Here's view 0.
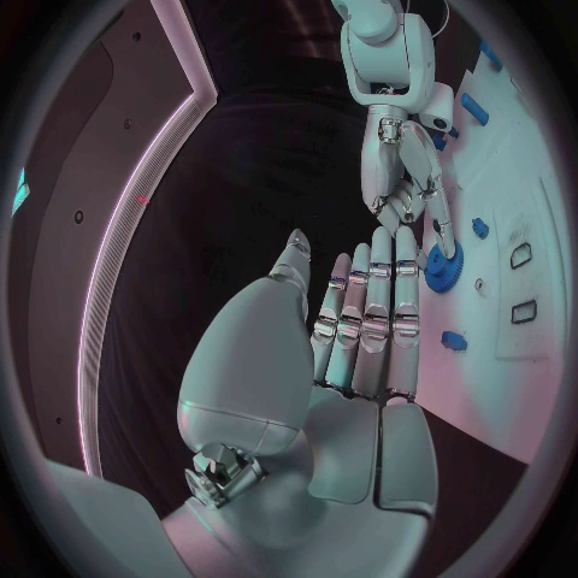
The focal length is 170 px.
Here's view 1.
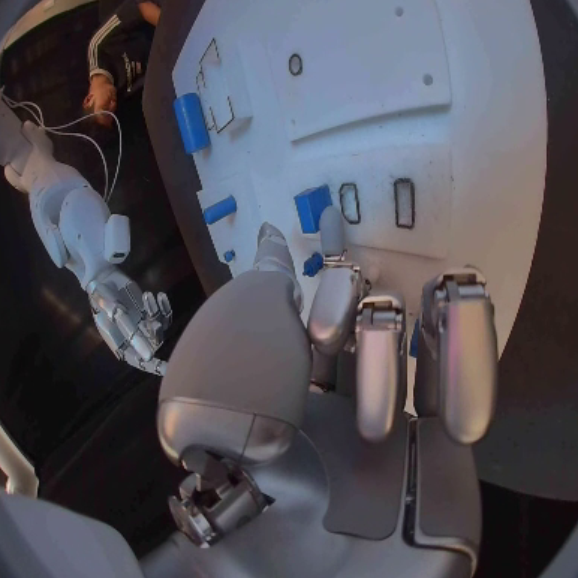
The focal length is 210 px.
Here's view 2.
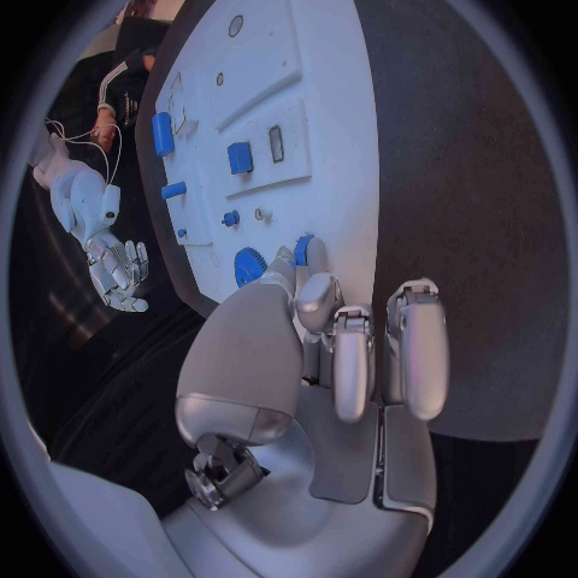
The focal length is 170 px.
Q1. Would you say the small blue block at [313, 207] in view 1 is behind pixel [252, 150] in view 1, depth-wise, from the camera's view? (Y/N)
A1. N

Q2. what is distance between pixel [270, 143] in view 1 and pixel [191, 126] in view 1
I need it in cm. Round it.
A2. 12

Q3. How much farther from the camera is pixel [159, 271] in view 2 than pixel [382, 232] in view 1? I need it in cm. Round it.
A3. 80

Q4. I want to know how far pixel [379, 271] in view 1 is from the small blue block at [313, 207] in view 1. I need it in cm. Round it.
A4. 6

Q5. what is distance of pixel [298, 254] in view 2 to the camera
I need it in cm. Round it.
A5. 14

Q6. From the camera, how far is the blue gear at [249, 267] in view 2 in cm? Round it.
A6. 19

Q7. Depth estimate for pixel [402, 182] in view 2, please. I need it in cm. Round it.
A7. 9

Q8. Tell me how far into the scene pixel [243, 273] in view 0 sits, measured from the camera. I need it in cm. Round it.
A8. 62

